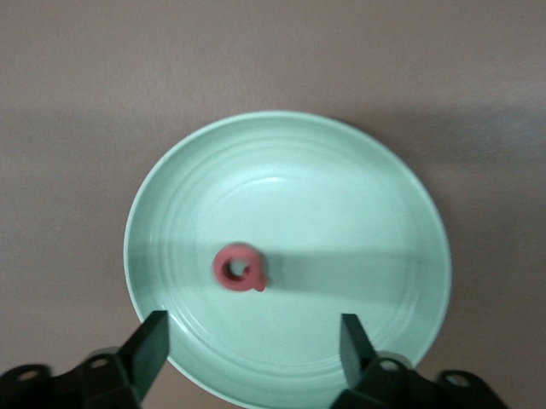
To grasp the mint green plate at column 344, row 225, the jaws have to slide right.
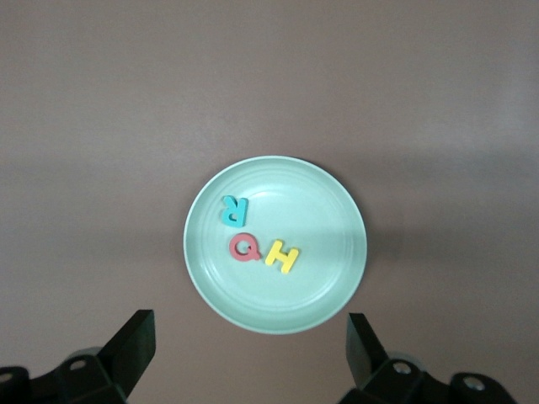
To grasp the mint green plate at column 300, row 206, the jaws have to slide right.
